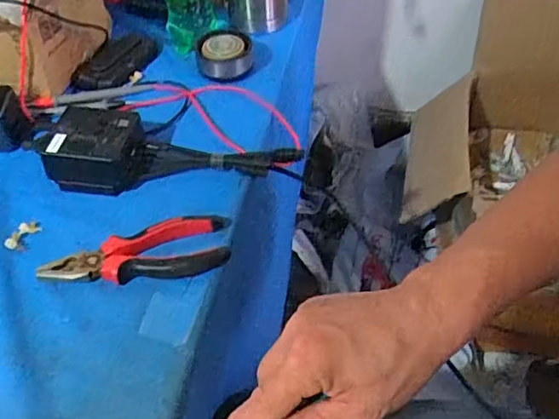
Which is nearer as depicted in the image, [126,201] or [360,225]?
[126,201]

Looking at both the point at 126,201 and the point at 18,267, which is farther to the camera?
the point at 126,201

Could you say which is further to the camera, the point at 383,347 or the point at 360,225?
the point at 360,225

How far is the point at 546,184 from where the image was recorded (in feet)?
1.233

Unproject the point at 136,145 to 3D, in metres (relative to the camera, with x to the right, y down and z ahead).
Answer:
(-0.138, -0.062, 0.555)

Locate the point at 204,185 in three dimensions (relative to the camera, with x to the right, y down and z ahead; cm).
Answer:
(-7.4, -2.4, 56.3)

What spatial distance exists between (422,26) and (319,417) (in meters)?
0.843

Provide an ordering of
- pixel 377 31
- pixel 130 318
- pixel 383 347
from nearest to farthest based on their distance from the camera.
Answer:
pixel 383 347 < pixel 130 318 < pixel 377 31

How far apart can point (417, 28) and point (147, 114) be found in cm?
58.2

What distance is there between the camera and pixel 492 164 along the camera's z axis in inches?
41.10

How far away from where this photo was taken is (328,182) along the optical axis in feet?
3.703

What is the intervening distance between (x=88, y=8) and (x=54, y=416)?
1.495ft

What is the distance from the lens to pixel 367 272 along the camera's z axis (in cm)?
113.8

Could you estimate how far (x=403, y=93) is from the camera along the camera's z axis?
112.7 cm

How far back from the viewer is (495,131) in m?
1.067

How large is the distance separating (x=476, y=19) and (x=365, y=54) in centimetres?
21.2

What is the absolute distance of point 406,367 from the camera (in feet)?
1.051

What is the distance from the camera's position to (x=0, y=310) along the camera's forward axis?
46.3 centimetres

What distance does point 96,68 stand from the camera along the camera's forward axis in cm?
67.0

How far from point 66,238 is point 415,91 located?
2.672ft

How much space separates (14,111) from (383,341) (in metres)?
0.490

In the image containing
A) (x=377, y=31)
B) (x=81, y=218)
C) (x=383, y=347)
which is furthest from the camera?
(x=377, y=31)

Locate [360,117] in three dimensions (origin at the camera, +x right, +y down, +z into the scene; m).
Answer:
(0.159, -0.183, 1.134)
